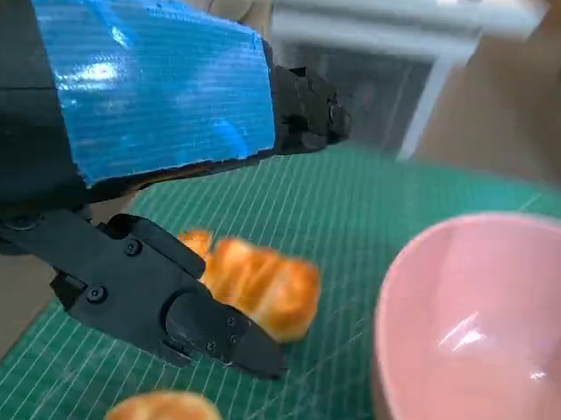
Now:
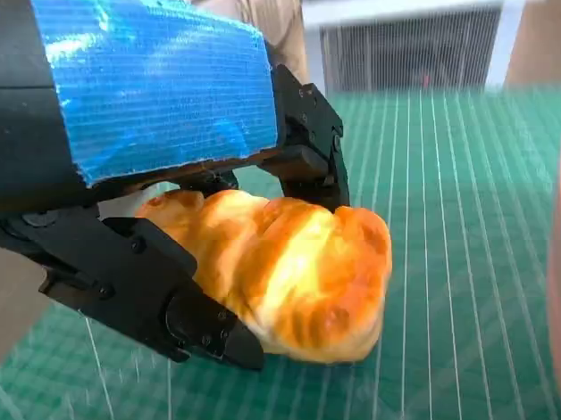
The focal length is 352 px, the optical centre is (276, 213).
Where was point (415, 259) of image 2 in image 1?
[324, 285]
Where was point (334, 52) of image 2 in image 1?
[292, 60]
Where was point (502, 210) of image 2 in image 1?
[384, 258]
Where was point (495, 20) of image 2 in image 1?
[428, 71]
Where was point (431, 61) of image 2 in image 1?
[373, 90]
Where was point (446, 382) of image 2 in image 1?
[327, 363]
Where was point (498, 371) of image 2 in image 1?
[356, 359]
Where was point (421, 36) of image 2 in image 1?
[369, 67]
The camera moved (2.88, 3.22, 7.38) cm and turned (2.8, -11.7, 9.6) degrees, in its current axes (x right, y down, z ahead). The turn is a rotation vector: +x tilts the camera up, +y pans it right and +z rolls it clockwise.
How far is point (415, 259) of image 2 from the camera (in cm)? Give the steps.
In image 1: (324, 285)
Lens distortion: small
Corrected for the turn = (324, 285) rotated by (-2.8, 11.7, -9.6) degrees = (415, 292)
Parallax in y = 292 − 259 = 33 px
Pixels from centre = 292 − 213 = 79 px
Depth = (focal length × move down − pixels from centre × move ahead) / parallax = (352 × 3.22 − 79 × 7.38) / 33 = (1133.44 − 583.02) / 33 = 550.42 / 33 = 16.7 cm
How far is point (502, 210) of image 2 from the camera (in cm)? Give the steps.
In image 1: (384, 258)
Lens distortion: small
Corrected for the turn = (384, 258) rotated by (-2.8, 11.7, -9.6) degrees = (478, 254)
Parallax in y = 254 − 210 = 44 px
Pixels from centre = 254 − 213 = 41 px
Depth = (focal length × move down − pixels from centre × move ahead) / parallax = (352 × 3.22 − 41 × 7.38) / 44 = (1133.44 − 302.58) / 44 = 830.86 / 44 = 18.9 cm
